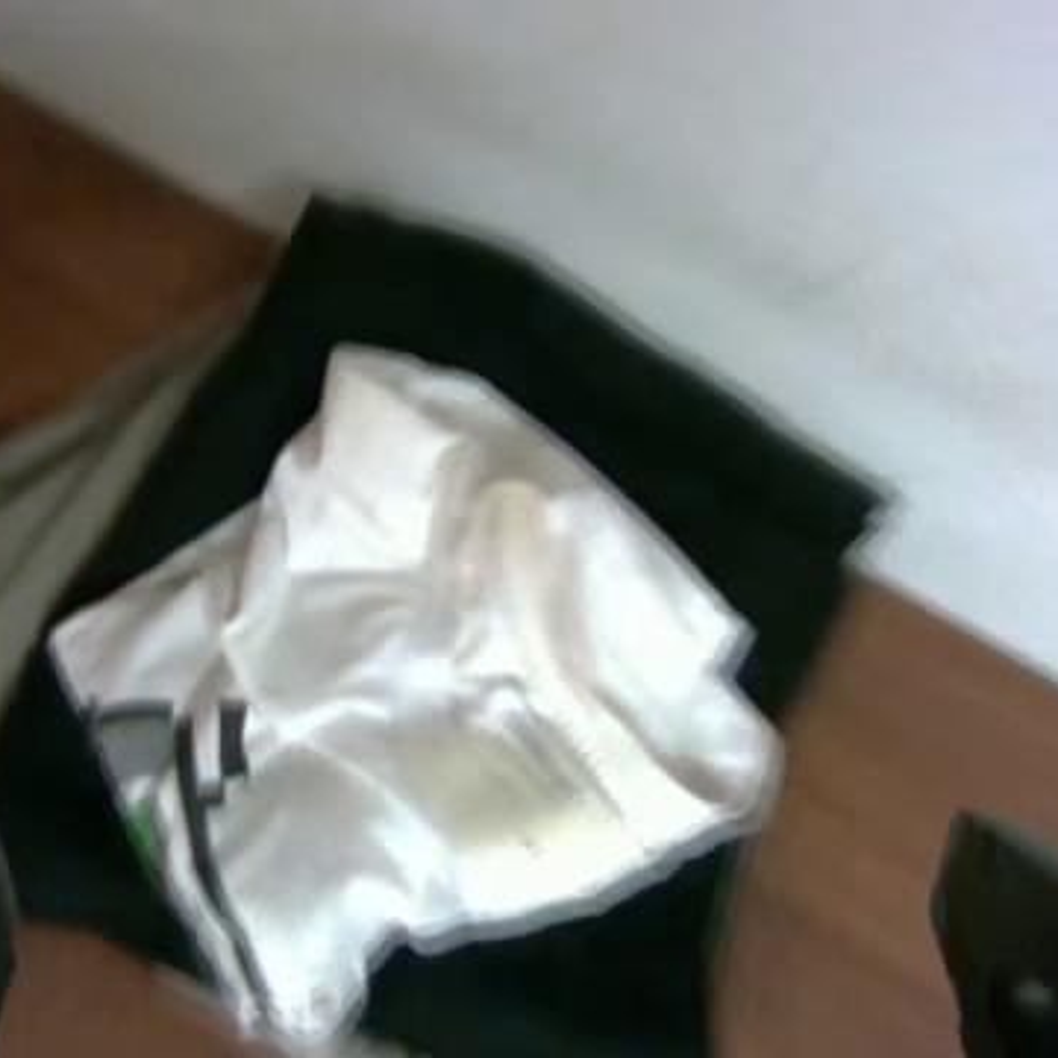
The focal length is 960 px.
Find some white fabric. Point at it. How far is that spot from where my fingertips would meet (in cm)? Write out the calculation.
Where the fingertips would meet: pixel (472, 869), depth ≈ 9.5 cm
White fabric: pixel (468, 642), depth ≈ 31.6 cm
Ahead = object depth - fingertip depth = 31.6 - 9.5 = 22.1 cm
Right of the fingertips ≈ -0.4 cm
Down from the fingertips ≈ 0.3 cm
Total distance = √(ahead² + right² + down²) = √(22.1² + (-0.4)² + 0.3²) = 22.1 cm
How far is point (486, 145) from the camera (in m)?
0.355
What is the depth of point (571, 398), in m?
0.372
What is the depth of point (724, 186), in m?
0.317
